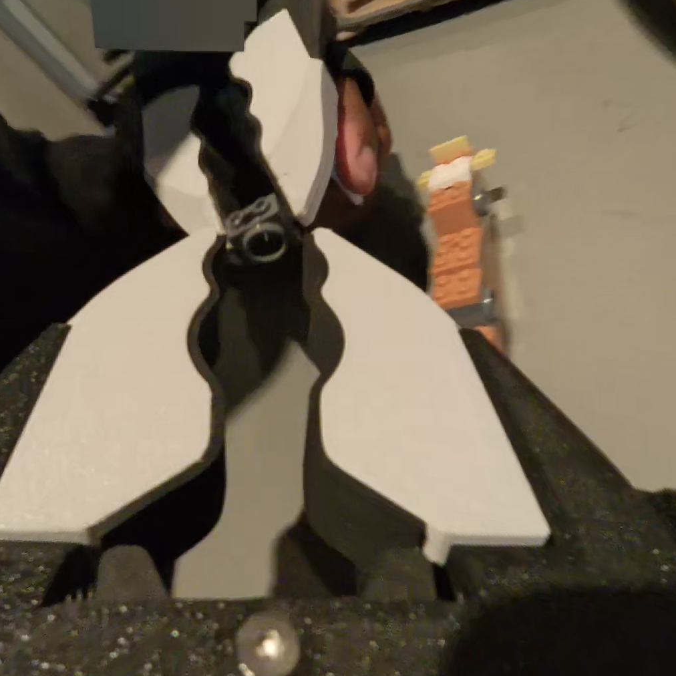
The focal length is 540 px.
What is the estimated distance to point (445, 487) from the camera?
74 millimetres

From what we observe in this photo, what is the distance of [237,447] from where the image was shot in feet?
0.793

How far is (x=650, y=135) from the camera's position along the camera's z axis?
22.2 cm

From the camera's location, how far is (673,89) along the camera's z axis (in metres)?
0.227

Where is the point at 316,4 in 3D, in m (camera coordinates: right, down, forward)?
(-0.008, -0.115, 0.172)

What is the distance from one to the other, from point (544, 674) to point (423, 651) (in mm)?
11

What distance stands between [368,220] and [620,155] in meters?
0.113

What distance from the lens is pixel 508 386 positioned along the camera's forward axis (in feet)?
0.294

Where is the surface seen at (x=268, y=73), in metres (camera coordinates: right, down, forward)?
(-0.023, -0.088, 0.165)

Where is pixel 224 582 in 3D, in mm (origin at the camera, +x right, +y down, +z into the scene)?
(-44, 89, 208)

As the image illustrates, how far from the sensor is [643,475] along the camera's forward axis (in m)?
0.164

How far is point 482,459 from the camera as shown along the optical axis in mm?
78

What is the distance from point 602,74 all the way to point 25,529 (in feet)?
0.936

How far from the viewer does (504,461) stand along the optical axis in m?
0.078

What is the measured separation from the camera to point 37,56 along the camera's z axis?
2872 mm
